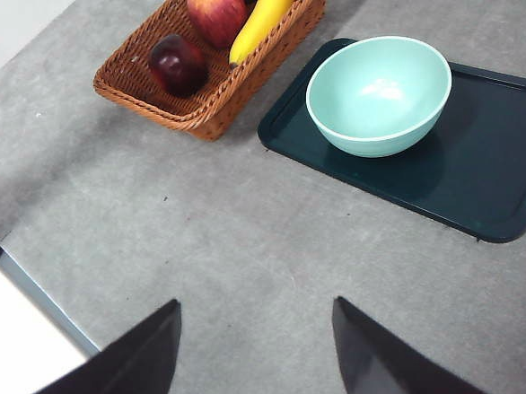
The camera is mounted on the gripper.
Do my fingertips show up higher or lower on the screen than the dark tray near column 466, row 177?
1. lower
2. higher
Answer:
1
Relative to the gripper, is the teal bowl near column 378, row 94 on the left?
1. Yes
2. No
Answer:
2
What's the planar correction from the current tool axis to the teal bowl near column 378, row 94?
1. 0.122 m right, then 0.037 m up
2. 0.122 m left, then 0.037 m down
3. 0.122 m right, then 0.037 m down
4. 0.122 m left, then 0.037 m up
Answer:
1
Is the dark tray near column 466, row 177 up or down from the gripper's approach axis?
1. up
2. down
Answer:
2
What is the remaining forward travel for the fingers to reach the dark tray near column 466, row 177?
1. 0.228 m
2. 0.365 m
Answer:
1
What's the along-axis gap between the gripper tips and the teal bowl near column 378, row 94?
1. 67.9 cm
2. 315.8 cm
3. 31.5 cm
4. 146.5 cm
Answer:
3
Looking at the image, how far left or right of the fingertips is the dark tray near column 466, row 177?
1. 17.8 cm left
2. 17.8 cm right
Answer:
2
